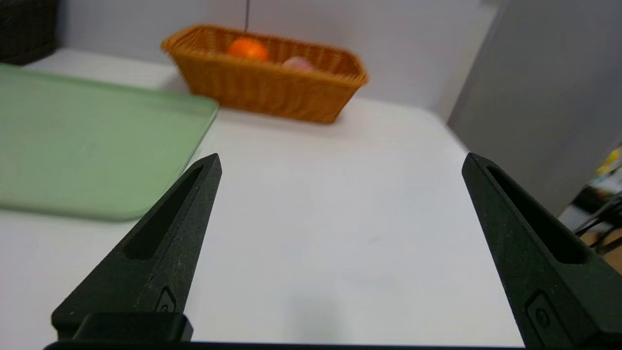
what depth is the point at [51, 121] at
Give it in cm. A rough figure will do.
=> 36
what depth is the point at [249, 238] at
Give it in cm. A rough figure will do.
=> 27
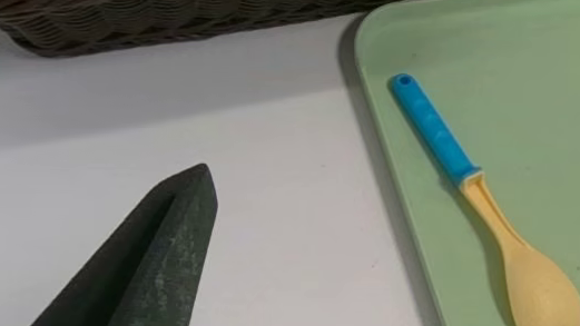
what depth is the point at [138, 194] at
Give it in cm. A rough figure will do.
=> 39
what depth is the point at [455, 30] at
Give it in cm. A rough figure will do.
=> 44
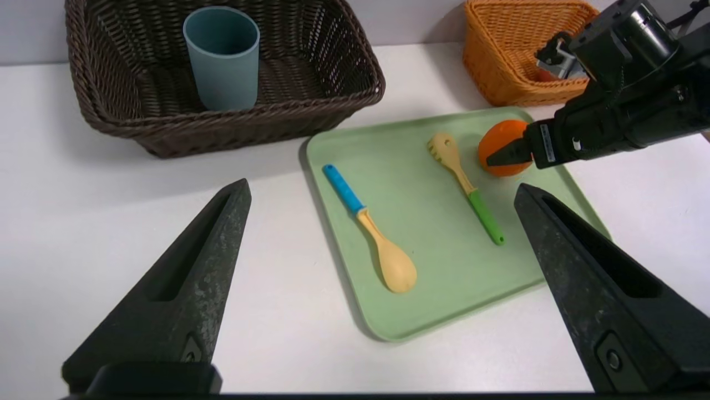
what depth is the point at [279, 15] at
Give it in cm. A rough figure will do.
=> 46
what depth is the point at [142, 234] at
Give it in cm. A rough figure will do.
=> 37
